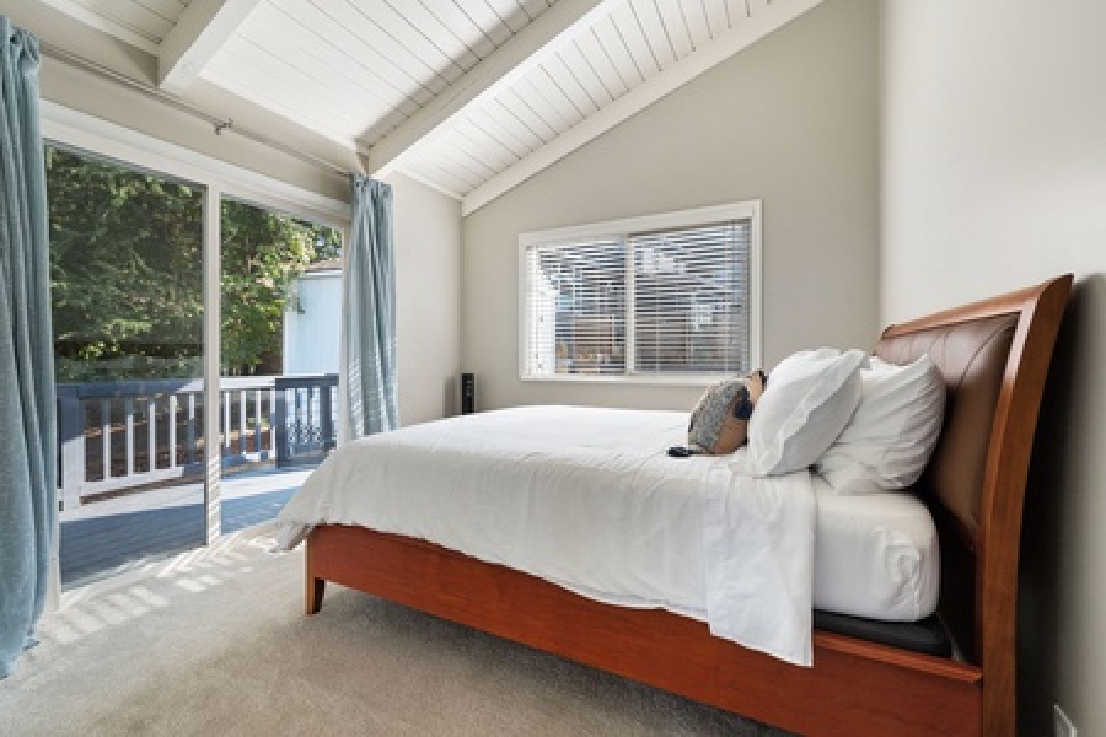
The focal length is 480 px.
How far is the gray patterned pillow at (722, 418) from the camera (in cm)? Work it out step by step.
Edges: (753, 371), (723, 455)
True span ≈ 31.5 cm
Span in the image = sqrt((753 - 723)^2 + (455 - 371)^2) = 89 px
Distance from the camera = focal length * true span / span in the image = 480 * 31.5 / 89 = 169.9 cm
